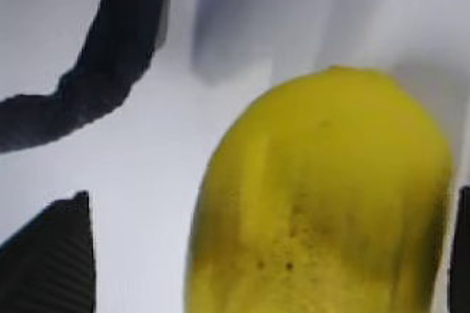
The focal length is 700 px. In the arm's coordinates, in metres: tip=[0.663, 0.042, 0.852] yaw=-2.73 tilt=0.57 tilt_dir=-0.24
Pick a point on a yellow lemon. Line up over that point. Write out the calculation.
Yellow lemon: pixel (321, 210)
Going straight down, the gripper lands at: (268, 242)
Error right in the image: about 0.013 m
Error up in the image: about 0.009 m
Image right, in the arm's axes = (cos(yaw), sin(yaw)) = (cos(-2.73), sin(-2.73)) = (-0.916, -0.400)
Image up, in the arm's axes = (-sin(yaw), cos(yaw)) = (0.400, -0.916)
Move = error right * image right + error up * image up = 0.013 * (-0.916, -0.400) + 0.009 * (0.400, -0.916) = (-0.008, -0.013) m
Goal = tip + move = (0.663, 0.042) + (-0.008, -0.013) = (0.655, 0.029) m
Length of the move = sqrt((-0.008)^2 + (-0.013)^2) = 0.015 m
Lined up already (within 0.02 m)? 0.015 < 0.02, so yes
